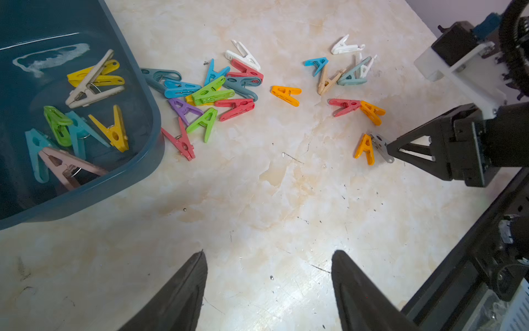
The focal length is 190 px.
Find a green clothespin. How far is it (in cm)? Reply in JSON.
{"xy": [57, 120], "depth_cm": 19.8}
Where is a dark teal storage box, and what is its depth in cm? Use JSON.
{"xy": [52, 29], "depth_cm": 23.5}
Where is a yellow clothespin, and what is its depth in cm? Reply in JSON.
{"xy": [116, 135], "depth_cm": 21.6}
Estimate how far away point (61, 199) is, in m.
0.139
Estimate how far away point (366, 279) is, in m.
0.074
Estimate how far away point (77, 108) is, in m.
0.221
